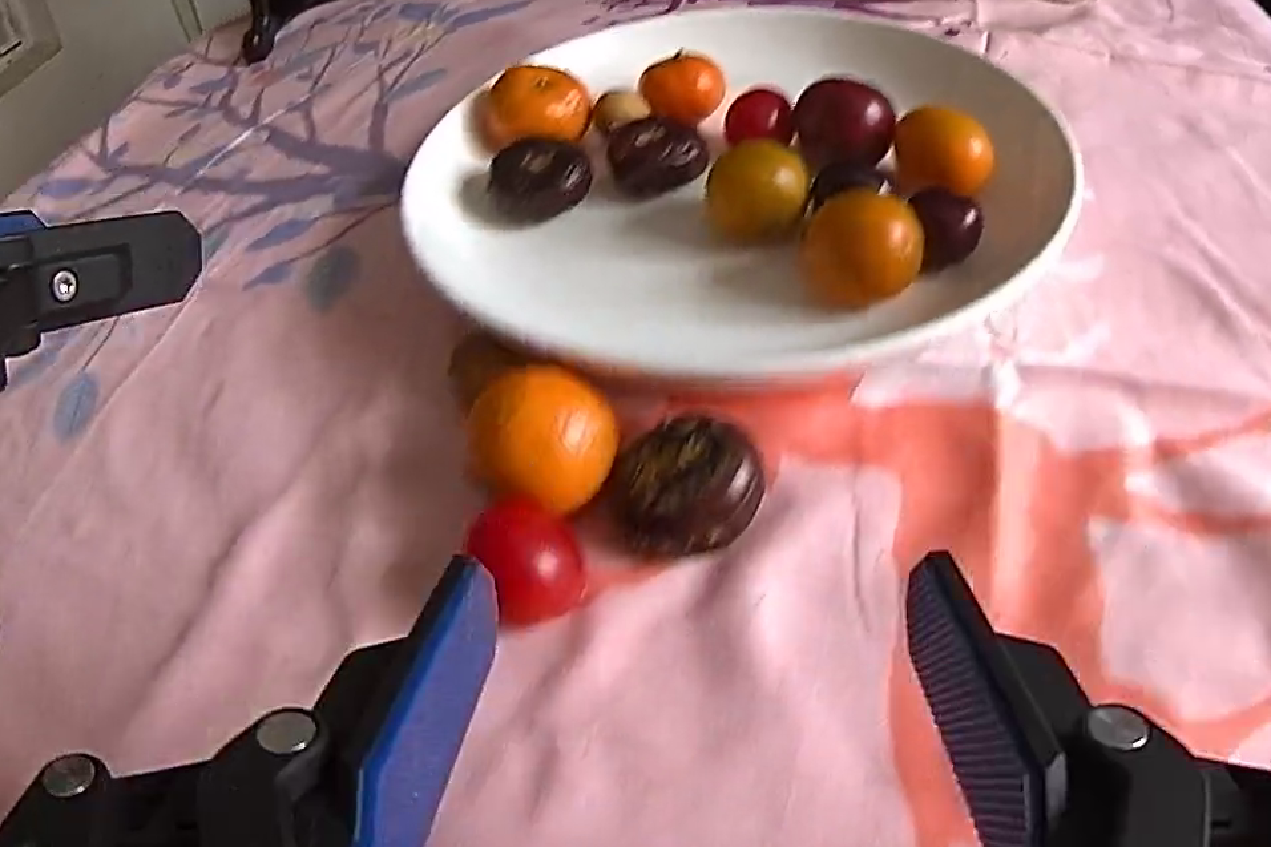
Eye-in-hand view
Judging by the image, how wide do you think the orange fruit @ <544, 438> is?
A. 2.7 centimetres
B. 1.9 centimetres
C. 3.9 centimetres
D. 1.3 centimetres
C.

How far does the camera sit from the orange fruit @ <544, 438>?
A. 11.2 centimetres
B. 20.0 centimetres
B.

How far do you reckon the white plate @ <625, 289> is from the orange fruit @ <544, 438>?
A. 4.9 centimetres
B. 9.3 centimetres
B.

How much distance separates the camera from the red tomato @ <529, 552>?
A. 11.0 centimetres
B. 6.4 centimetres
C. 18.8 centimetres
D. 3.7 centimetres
C.

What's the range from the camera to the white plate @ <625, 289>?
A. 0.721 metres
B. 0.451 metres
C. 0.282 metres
C.

